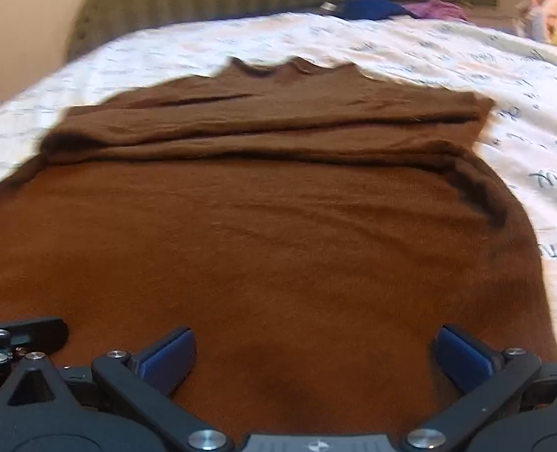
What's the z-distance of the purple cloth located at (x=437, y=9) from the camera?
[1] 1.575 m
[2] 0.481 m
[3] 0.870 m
[3] 0.870 m
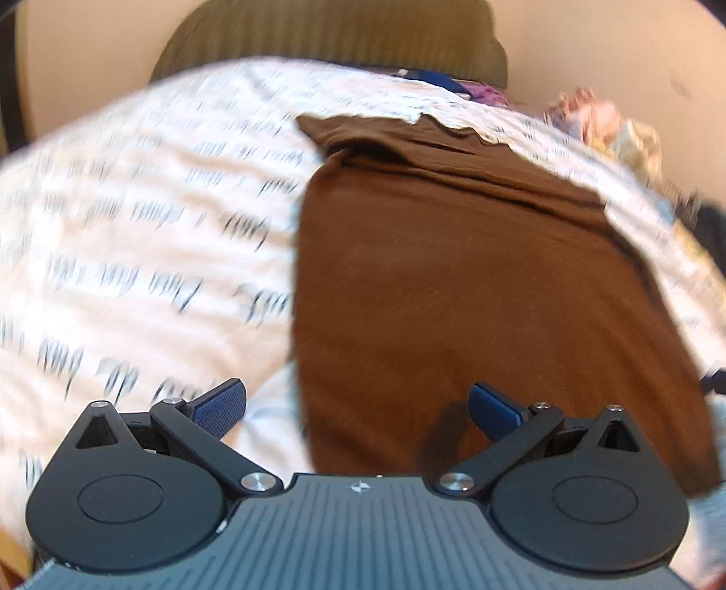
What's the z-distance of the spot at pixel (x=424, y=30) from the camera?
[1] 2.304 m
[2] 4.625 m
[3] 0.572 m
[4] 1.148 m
[4] 1.148 m
